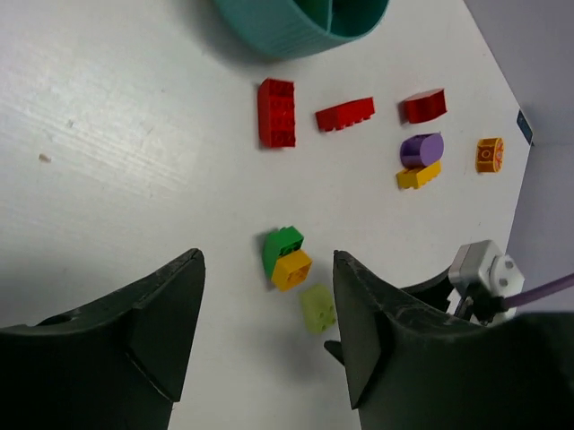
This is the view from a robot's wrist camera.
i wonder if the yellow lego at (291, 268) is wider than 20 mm Yep.
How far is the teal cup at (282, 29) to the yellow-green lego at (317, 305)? 275 mm.
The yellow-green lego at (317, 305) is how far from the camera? 393 mm.
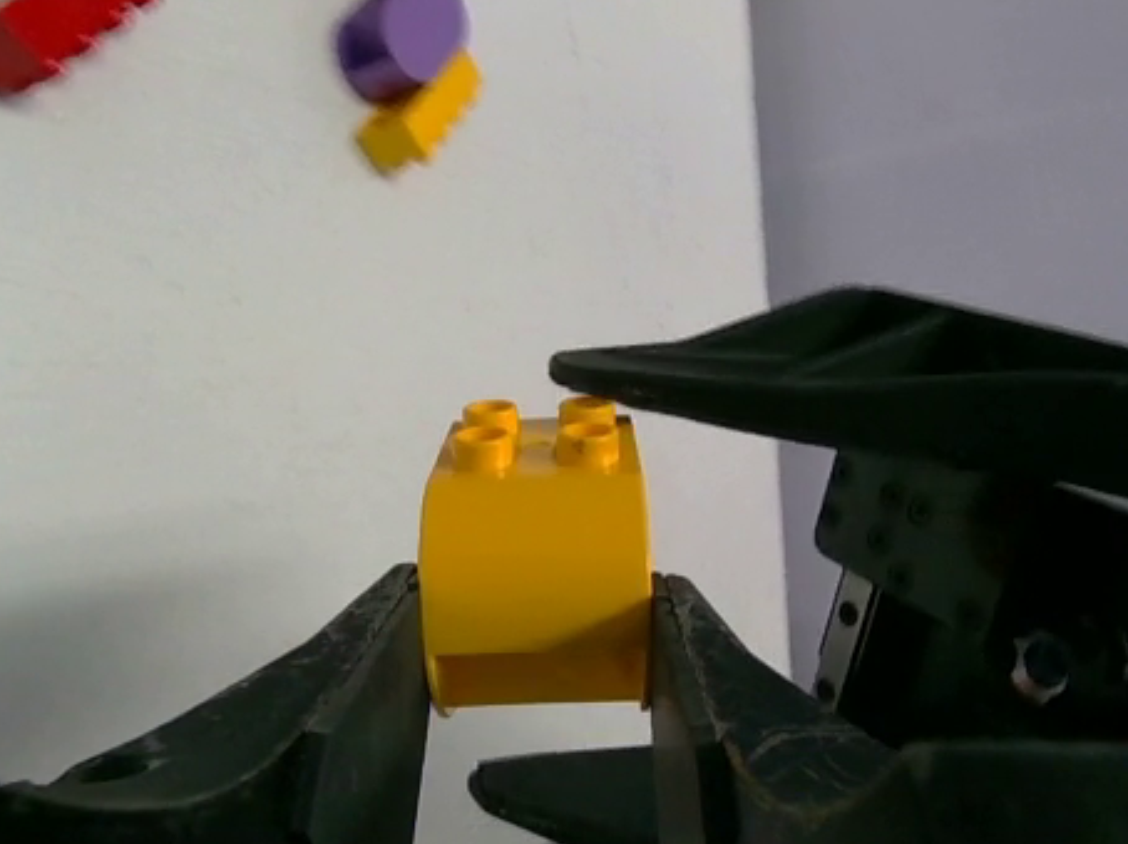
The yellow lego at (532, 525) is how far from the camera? 135 mm.
